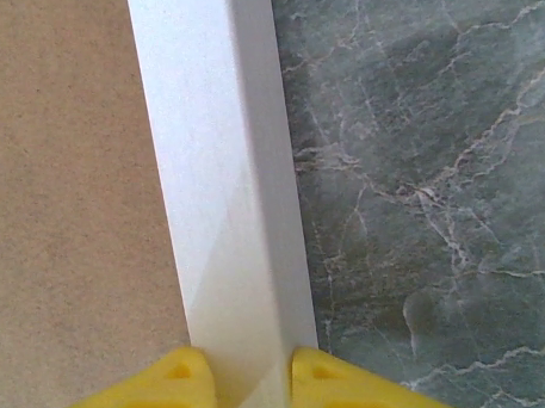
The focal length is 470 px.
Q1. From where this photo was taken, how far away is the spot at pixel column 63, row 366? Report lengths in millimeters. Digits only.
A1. 136

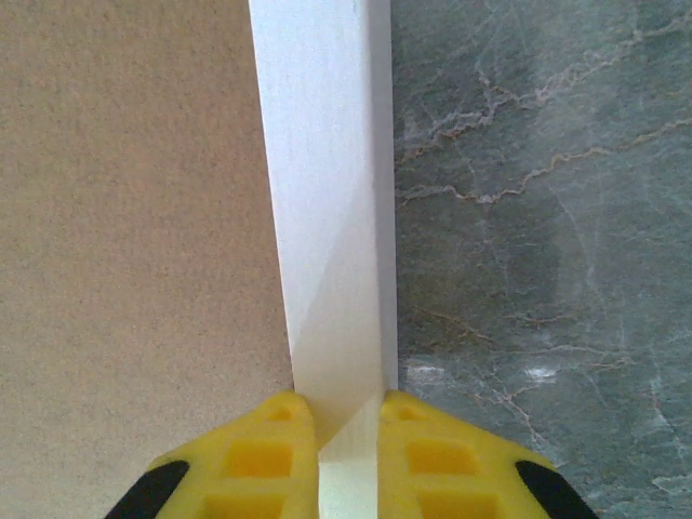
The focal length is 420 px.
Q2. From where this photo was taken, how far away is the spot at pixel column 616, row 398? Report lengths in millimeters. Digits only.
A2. 99

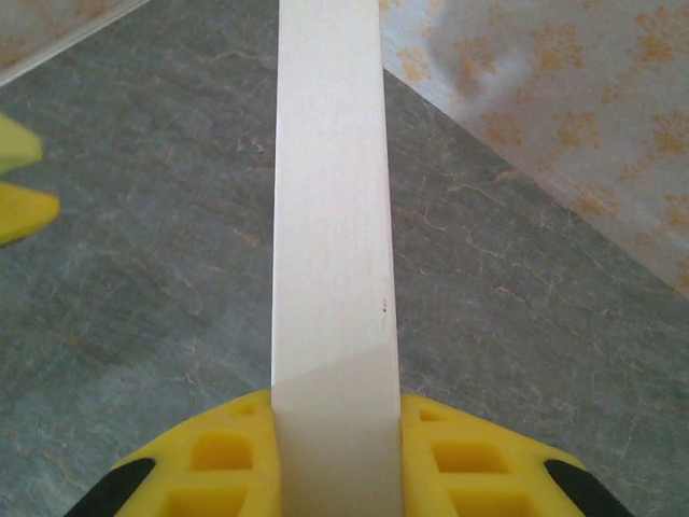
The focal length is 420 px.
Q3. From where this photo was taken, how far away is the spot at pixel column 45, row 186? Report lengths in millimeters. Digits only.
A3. 487

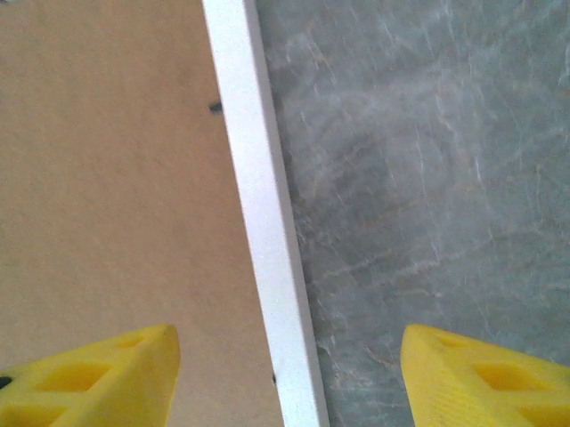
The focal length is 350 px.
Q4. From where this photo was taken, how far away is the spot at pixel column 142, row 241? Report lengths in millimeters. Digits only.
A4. 198

